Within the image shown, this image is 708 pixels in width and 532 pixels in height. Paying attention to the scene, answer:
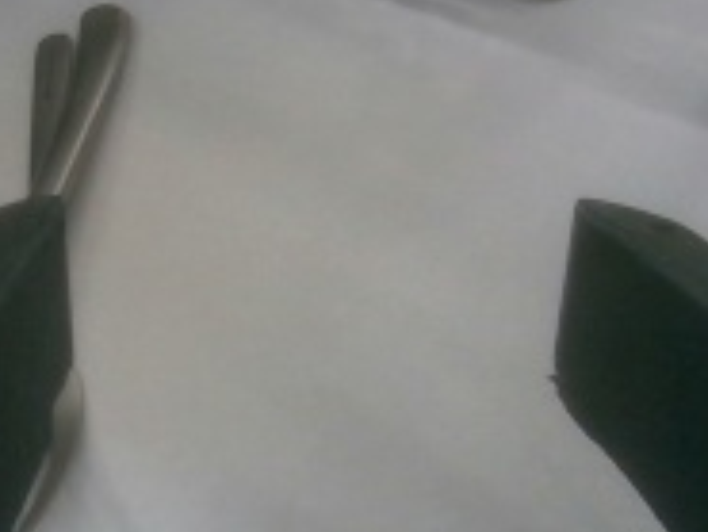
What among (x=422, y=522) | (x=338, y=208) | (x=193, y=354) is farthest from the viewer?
(x=338, y=208)

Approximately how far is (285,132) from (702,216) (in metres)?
0.111

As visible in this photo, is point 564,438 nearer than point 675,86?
Yes

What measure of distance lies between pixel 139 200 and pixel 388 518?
111 mm

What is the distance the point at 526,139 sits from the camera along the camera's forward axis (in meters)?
0.234

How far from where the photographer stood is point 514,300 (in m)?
0.204

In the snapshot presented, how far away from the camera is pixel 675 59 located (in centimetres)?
24.8

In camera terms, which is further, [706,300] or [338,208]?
[338,208]

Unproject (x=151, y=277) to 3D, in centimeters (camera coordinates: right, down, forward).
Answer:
(-5.3, 0.3, 21.4)

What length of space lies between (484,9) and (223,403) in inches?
6.06

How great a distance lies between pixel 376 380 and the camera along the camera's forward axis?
19.4 centimetres

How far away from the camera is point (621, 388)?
9.4 cm

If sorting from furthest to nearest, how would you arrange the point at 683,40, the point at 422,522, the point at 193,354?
the point at 683,40
the point at 193,354
the point at 422,522

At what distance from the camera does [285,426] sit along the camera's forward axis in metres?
0.188

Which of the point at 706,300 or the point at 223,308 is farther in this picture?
the point at 223,308

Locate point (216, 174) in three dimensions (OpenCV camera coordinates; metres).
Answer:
(-0.040, -0.026, 0.234)

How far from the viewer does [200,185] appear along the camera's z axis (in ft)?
0.762

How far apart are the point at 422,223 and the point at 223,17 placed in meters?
0.113

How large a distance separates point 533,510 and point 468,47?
14.2cm

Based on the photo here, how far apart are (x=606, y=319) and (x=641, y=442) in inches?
0.51

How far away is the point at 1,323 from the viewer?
0.073 metres

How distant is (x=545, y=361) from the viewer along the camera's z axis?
0.194m

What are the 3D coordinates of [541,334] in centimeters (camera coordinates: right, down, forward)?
(4.1, 1.5, 19.8)
